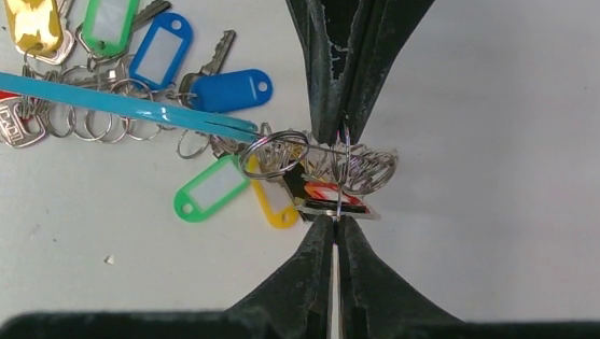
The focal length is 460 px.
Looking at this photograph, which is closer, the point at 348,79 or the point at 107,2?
the point at 348,79

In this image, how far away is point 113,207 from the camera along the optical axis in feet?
0.852

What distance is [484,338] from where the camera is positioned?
0.104ft

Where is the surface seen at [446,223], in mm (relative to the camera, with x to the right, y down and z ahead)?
(104, 38, 319)

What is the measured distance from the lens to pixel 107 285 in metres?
0.258

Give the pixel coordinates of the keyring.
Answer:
(106, 99)

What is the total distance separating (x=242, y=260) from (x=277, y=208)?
3.7cm

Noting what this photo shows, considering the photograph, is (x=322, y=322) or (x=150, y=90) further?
(x=150, y=90)

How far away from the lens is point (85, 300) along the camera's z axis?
25.5 cm

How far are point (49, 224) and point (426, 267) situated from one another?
0.754 ft

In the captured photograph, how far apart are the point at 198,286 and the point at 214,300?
0.013 metres

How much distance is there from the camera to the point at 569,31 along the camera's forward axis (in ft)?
1.163

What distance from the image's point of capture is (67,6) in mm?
253

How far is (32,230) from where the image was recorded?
249 millimetres

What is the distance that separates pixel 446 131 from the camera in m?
0.320

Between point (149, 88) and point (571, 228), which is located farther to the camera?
point (571, 228)

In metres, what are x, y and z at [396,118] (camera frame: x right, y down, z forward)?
(0.066, -0.034, 0.310)

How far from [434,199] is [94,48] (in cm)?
22.9

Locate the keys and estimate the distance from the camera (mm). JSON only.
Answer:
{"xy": [162, 51], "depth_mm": 266}
